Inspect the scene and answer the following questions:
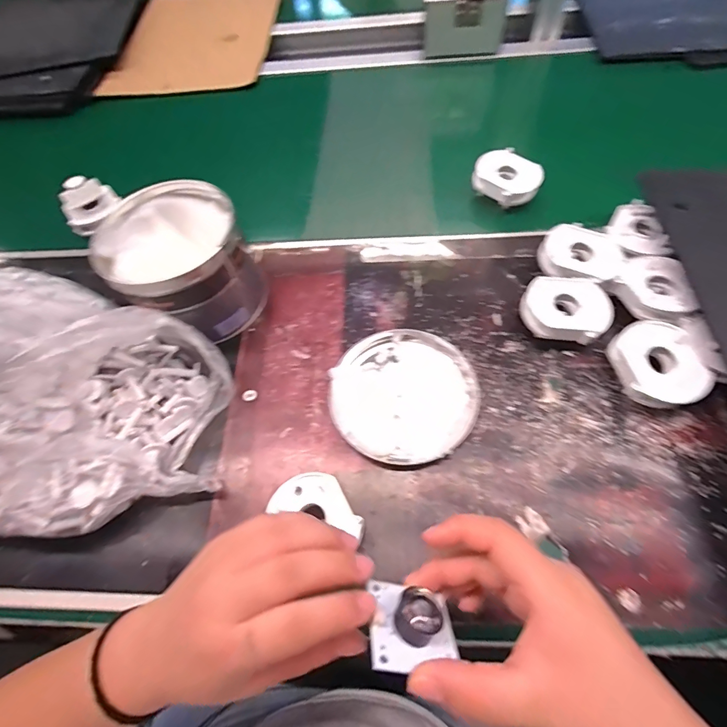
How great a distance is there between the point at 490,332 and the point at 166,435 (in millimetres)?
320

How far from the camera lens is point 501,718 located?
163 millimetres

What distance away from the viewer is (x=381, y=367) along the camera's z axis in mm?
389

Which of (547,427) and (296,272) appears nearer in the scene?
(547,427)

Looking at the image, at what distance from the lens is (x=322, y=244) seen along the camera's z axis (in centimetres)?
47.6

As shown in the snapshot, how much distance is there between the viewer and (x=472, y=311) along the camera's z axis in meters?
0.408

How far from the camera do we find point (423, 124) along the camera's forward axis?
2.438 ft

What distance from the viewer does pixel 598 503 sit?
311 millimetres

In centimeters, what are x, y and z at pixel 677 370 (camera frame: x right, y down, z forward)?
(26.0, 0.5, 33.1)

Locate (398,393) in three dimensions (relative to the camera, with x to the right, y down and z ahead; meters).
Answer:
(0.032, 0.028, 0.373)

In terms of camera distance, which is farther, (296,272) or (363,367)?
(296,272)

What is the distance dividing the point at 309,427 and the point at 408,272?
20.2 cm

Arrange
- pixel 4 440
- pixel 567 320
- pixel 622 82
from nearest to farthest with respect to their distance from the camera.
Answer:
pixel 4 440 < pixel 567 320 < pixel 622 82

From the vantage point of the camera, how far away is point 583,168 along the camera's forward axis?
74.0cm

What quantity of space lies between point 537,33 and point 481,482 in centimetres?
73.9

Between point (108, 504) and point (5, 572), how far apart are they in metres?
0.101

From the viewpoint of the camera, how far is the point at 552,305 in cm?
36.8

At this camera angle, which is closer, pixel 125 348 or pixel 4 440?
pixel 4 440

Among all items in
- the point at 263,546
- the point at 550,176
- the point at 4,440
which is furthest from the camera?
the point at 550,176

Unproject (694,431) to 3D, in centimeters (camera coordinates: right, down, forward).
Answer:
(27.5, 5.7, 33.2)

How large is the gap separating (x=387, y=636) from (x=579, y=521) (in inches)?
7.59

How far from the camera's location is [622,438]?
13.14 inches

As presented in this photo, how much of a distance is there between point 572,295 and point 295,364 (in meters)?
0.269
